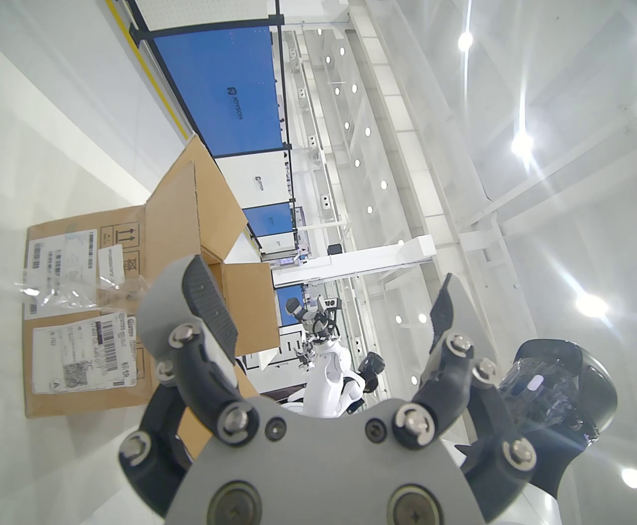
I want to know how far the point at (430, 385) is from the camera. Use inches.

2.7in

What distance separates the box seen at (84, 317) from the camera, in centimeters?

25.8cm

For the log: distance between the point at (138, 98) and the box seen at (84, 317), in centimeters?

218.5cm

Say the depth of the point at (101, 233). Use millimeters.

281mm

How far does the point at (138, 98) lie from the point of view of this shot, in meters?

1.649m

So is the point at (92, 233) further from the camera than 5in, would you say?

Yes

